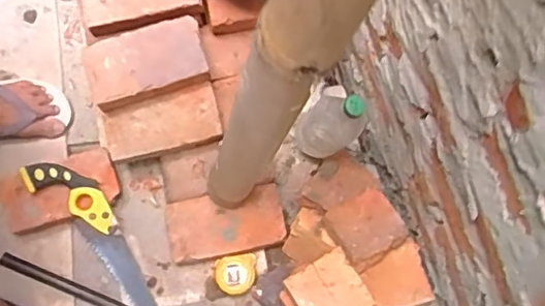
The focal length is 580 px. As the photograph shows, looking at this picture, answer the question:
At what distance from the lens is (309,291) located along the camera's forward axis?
2.693 feet

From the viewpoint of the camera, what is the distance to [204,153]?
966mm

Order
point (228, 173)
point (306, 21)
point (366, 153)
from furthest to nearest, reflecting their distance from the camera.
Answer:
point (366, 153)
point (228, 173)
point (306, 21)

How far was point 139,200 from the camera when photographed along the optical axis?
3.297ft

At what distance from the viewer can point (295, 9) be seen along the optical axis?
38.8cm

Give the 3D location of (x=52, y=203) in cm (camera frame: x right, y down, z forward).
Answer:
(-35.7, 8.1, 93.6)

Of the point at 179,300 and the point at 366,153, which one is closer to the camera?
the point at 179,300

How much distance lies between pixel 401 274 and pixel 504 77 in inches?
15.65

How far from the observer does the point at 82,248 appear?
3.228 feet

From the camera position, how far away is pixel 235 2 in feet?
3.126

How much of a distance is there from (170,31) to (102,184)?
27.7cm

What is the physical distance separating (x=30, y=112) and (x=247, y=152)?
48.5 cm

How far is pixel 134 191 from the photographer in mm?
1011

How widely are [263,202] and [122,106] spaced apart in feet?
0.899

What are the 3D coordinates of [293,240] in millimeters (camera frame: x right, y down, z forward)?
(36, 147, 974)

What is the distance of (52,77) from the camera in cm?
103.0

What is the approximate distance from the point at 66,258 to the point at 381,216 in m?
0.528

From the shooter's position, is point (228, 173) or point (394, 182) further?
point (394, 182)

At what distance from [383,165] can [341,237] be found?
23.6cm

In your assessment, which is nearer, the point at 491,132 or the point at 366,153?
the point at 491,132

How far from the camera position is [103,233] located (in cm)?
93.3

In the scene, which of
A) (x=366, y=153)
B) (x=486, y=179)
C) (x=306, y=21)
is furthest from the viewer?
(x=366, y=153)

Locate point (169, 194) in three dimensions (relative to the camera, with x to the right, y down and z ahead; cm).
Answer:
(-17.0, 6.9, 95.6)
